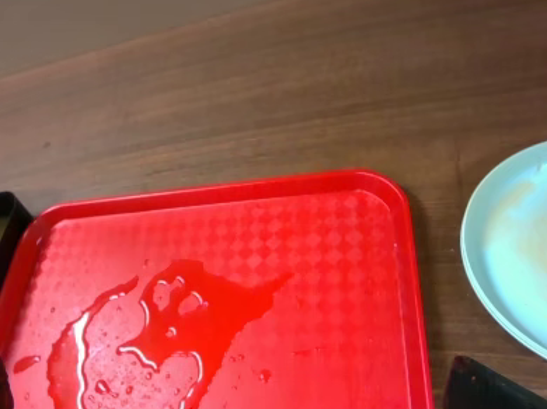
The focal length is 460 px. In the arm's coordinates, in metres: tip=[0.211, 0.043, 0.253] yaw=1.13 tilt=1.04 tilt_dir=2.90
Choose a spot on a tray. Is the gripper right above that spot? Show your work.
Tray: pixel (204, 336)
Going straight down, the gripper lands: below the image
Offset right in the image ≈ -0.109 m
Offset up in the image ≈ 0.100 m
Image right, in the arm's axes = (cos(yaw), sin(yaw)) = (cos(1.13), sin(1.13)) = (0.427, 0.904)
Image up, in the arm's axes = (-sin(yaw), cos(yaw)) = (-0.904, 0.427)
Move = offset right · image right + offset up · image up = -0.109 · (0.427, 0.904) + 0.100 · (-0.904, 0.427) = (-0.137, -0.056) m
Target = tip + move = (0.211, 0.043) + (-0.137, -0.056) = (0.074, -0.013) m
Distance to move = √((-0.137)² + (-0.056)²) = 0.148 m
Lined up (within 0.02 m)? 0.148 ≥ 0.02, so no
